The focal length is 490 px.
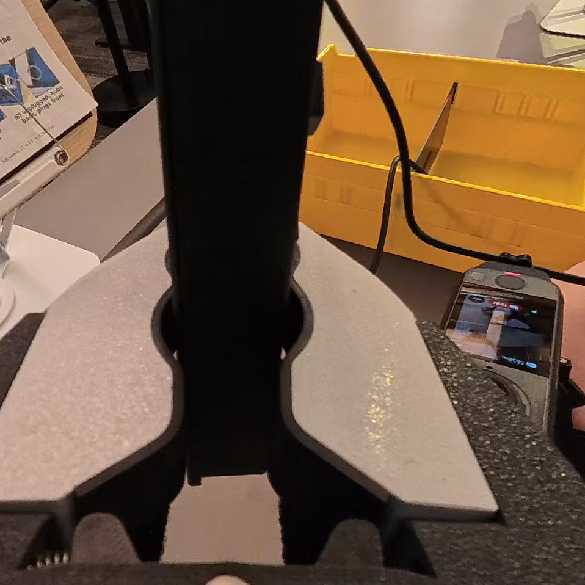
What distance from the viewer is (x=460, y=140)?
56.4 cm

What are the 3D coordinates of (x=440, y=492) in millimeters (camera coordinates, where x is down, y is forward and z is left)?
(26, 69, -18)

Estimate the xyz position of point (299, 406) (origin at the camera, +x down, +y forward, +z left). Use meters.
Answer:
(0.017, 0.078, 0.000)

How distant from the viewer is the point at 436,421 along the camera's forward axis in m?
0.079

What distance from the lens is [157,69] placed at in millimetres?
60

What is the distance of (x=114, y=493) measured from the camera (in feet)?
0.215

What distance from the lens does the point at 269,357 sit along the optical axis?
0.099m

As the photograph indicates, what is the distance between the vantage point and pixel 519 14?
0.896 m

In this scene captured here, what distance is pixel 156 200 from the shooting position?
0.545 metres

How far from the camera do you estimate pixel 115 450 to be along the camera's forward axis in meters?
0.067

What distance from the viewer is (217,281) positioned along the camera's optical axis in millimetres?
84

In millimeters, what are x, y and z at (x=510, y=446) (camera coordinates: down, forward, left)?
(22, 77, -30)
